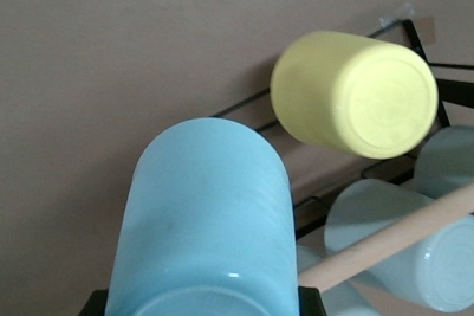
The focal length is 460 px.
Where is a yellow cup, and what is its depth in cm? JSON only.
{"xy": [357, 94], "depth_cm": 22.1}
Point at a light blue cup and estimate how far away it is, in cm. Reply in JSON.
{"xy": [201, 225], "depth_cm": 13.9}
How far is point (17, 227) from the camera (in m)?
0.37
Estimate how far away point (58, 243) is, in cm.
37.7
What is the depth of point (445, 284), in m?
0.25
